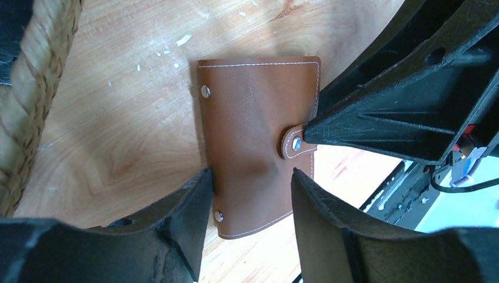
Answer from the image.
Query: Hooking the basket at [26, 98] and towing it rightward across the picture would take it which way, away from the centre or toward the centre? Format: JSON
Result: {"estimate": "toward the centre"}
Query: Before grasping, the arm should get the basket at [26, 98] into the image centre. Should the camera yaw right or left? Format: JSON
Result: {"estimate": "left"}
